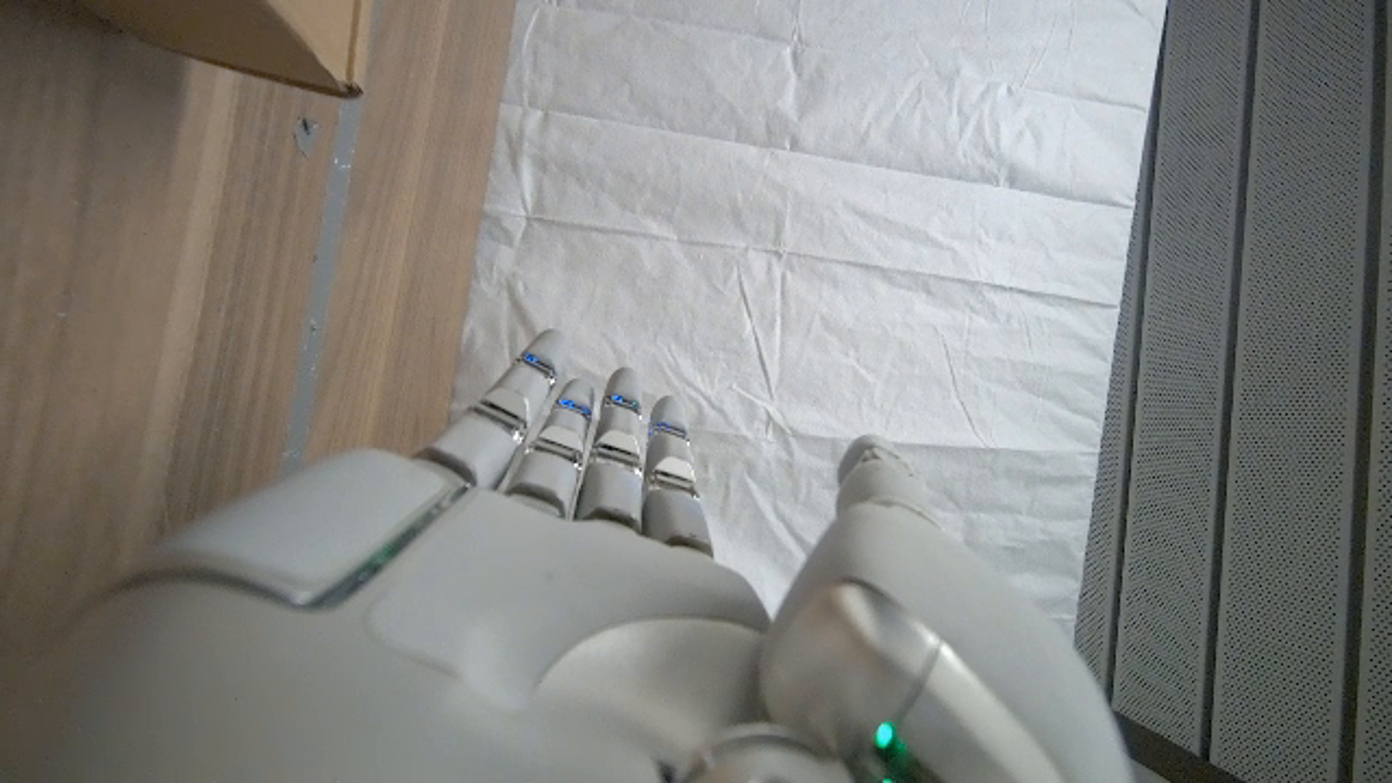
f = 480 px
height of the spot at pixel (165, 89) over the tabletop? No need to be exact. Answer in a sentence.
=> It's 0 inches up.
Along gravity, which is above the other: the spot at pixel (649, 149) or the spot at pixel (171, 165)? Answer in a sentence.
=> The spot at pixel (649, 149) is higher.
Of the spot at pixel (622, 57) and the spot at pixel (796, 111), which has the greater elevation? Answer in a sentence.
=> It's the spot at pixel (796, 111).
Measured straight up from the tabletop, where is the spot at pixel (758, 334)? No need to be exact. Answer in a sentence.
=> Its height is 13 inches.
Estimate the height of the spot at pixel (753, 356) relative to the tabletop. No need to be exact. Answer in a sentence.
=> Its height is 13 inches.
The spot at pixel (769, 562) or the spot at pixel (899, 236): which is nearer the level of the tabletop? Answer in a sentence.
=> It's the spot at pixel (769, 562).
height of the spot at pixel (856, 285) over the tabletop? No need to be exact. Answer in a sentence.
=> It's 17 inches up.
